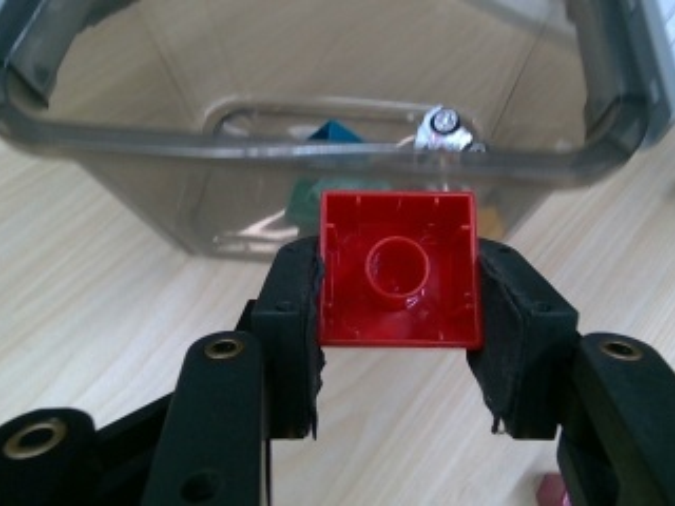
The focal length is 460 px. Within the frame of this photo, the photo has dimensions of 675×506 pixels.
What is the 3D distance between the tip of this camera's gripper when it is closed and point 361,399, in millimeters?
141

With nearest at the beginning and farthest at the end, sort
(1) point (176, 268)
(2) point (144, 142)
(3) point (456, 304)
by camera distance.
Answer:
1. (3) point (456, 304)
2. (2) point (144, 142)
3. (1) point (176, 268)

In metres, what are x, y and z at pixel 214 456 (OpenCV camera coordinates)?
(-0.014, 0.023, 0.052)

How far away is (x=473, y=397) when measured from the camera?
23.4cm

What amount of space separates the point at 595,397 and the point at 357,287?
0.168 feet

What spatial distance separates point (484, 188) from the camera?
0.481 ft

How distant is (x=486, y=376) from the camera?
8.8 centimetres

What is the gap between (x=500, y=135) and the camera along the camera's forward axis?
11.20 inches

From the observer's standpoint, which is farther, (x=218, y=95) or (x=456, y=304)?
(x=218, y=95)

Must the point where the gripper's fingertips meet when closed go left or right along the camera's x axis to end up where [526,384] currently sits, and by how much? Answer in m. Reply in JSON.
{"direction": "right", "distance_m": 0.018}

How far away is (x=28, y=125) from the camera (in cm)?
15.9

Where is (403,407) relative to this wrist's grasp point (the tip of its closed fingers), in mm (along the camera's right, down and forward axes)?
(21, 72, 121)

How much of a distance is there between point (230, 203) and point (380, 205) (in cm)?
11.3

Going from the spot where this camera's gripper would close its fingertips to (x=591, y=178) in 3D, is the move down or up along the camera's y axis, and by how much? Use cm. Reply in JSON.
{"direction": "up", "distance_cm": 3.1}

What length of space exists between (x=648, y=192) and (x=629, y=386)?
278mm

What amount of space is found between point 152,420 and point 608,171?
0.14 metres

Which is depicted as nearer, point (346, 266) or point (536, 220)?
point (346, 266)

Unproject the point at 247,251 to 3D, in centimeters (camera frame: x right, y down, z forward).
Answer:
(-5.1, -0.1, 26.3)

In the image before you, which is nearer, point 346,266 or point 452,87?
point 346,266

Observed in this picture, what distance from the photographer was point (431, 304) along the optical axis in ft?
0.32

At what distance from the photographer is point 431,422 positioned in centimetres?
23.0

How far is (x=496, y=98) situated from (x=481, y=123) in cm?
2.1

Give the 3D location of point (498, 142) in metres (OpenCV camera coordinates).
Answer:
(0.103, -0.070, 0.287)

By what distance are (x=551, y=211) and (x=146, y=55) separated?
256 mm

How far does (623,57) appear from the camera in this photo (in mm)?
161

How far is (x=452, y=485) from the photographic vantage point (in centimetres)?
21.7

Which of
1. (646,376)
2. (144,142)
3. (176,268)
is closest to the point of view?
(646,376)
